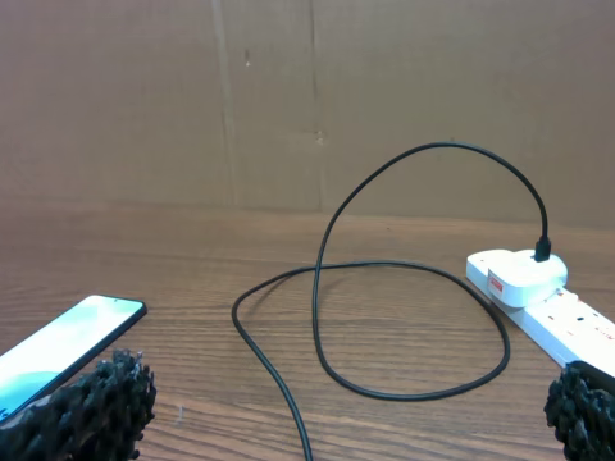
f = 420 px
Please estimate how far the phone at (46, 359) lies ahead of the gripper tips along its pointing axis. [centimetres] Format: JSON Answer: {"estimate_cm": 20.4}
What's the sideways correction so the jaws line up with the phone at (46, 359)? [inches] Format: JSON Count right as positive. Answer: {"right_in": -10.8}
